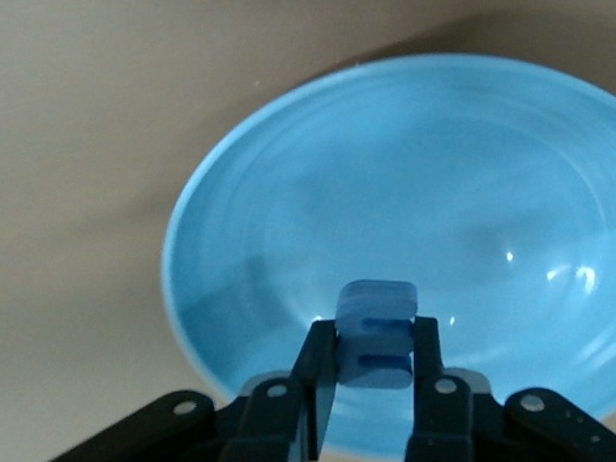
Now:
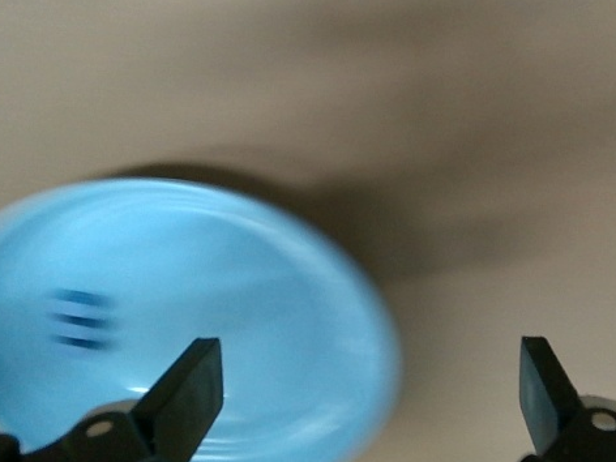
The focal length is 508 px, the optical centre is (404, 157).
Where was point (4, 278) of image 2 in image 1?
[229, 212]
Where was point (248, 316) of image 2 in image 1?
[522, 244]
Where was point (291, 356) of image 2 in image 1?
[567, 292]
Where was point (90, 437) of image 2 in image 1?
on the gripper
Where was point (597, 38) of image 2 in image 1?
out of view
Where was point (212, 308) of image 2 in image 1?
[477, 237]
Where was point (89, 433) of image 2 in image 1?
on the gripper
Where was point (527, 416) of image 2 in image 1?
on the gripper
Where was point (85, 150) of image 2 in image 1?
[330, 31]
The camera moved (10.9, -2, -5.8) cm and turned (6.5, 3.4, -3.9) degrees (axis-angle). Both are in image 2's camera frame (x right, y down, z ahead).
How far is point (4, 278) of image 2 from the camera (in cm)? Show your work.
In image 1: (229, 212)
Lens distortion: small
Without the rotation = (229, 212) rotated by (-6.5, -3.4, 3.9) degrees = (185, 260)
Shift in x = 185 - 4 = 181 px
Pixels from centre = 185 - 404 = -219 px
Depth = (focal length · move right - pixels from centre · move ahead) / shift = (508 · 10.9 - (-219) · (-5.8)) / 181 = (5537.2 - 1270.2) / 181 = 4267 / 181 = 23.6 cm
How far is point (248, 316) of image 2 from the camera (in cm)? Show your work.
In image 1: (522, 244)
Lens distortion: small
Without the rotation = (522, 244) rotated by (-6.5, -3.4, 3.9) degrees = (485, 310)
Shift in x = 485 - 248 = 237 px
Pixels from centre = 485 - 404 = 81 px
Depth = (focal length · move right - pixels from centre · move ahead) / shift = (508 · 10.9 - 81 · (-5.8)) / 237 = (5537.2 - (-469.8)) / 237 = 6007 / 237 = 25.3 cm
